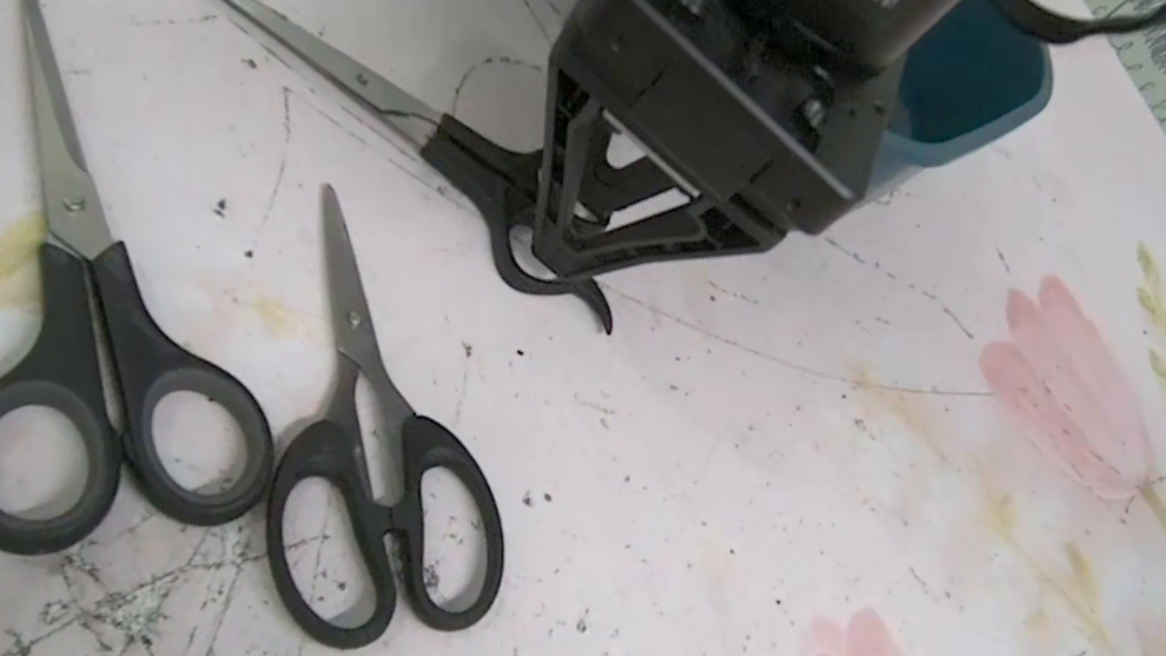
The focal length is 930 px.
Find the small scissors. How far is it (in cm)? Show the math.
Location: (325, 453)
Endpoints: (322, 189), (395, 598)
Apparent span = √((395 - 322)² + (598 - 189)²) = 415 px
Real span ≈ 10.7 cm
Depth = focal length · real span / apparent span = 930 · 10.7 / 415 = 24.0 cm
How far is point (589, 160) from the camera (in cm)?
24.0
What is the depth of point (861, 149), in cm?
18.8
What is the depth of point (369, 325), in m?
0.25
